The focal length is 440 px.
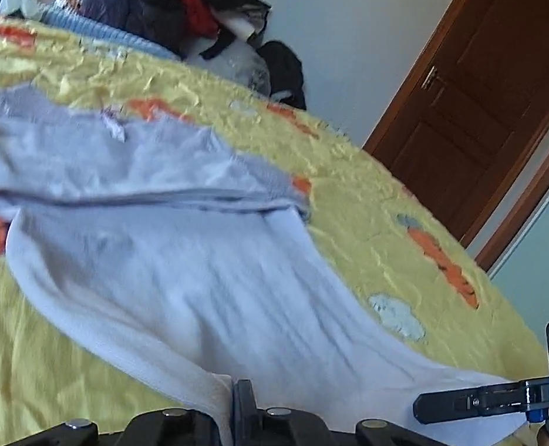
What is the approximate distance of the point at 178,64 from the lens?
87.5cm

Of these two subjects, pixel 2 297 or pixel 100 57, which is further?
pixel 100 57

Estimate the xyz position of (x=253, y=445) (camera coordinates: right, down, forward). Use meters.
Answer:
(-0.004, 0.050, 0.091)

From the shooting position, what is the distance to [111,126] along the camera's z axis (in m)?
0.431

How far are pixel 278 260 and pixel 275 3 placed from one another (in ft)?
6.918

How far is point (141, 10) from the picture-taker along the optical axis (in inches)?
58.36

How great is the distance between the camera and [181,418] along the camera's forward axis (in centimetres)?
9.8

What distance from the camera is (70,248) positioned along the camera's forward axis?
247 mm

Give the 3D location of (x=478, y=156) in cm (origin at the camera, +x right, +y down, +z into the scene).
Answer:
(119.5, -42.0, 237.2)

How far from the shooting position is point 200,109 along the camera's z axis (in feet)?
2.222

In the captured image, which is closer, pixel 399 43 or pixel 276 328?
pixel 276 328

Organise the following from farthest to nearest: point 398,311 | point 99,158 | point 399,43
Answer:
point 399,43
point 398,311
point 99,158

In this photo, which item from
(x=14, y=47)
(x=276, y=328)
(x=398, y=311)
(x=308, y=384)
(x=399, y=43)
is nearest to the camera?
(x=308, y=384)

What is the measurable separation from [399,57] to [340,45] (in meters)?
0.322

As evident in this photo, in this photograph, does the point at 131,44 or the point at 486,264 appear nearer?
the point at 131,44

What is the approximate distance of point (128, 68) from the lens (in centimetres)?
69.9

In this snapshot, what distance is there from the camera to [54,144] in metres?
0.334

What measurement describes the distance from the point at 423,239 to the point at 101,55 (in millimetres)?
629

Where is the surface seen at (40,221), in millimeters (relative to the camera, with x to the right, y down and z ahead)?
(-145, -5, 249)

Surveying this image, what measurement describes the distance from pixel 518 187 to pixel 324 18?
147.0 centimetres

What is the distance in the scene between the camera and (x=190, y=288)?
280 millimetres

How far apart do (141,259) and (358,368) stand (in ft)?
0.561

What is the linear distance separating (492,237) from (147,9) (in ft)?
4.919
